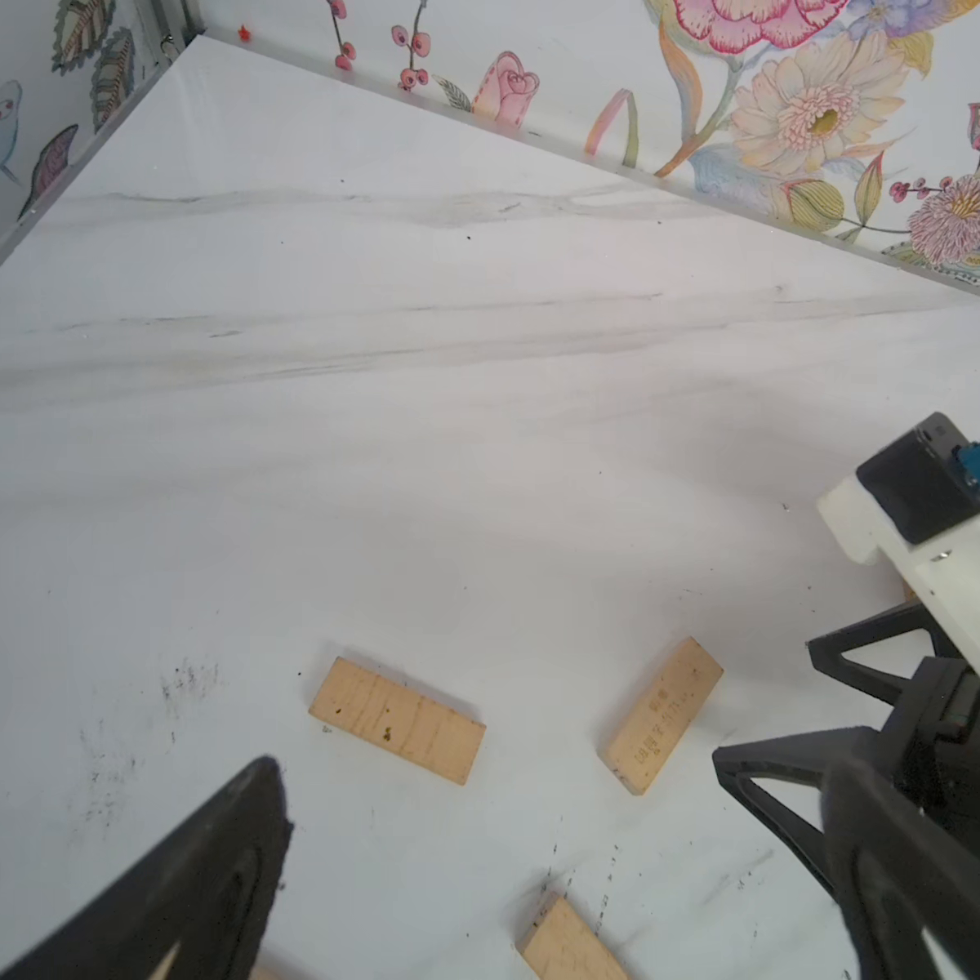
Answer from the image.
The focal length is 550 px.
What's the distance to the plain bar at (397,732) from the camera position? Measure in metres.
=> 0.244 metres
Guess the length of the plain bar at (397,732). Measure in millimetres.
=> 75 millimetres
